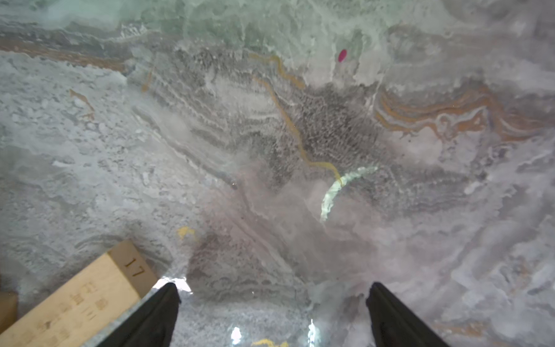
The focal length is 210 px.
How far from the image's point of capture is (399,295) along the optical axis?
0.347ft

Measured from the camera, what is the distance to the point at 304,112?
99 millimetres

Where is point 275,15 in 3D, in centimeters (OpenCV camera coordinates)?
(-0.1, -6.6, 9.6)

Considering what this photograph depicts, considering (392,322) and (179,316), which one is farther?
(179,316)

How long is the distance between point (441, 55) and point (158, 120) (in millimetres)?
133

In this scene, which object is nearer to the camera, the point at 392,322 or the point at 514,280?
the point at 392,322

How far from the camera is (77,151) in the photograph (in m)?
0.098

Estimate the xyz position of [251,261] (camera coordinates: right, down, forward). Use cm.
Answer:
(-1.3, 4.0, 10.3)

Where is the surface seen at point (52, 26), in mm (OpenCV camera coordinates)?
(-103, -63, 93)

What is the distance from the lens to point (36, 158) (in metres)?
0.097

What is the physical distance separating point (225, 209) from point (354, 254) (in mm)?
66

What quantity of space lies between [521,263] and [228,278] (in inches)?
5.59

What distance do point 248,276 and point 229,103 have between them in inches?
3.07

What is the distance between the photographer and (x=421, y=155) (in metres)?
0.101

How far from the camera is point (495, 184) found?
0.338ft

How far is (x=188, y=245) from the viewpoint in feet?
0.334

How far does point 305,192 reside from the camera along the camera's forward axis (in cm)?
10.1

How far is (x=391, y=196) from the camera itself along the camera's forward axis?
0.102 meters

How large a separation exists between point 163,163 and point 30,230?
74 mm

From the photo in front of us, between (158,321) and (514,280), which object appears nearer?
(158,321)

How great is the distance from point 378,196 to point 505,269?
2.78 inches
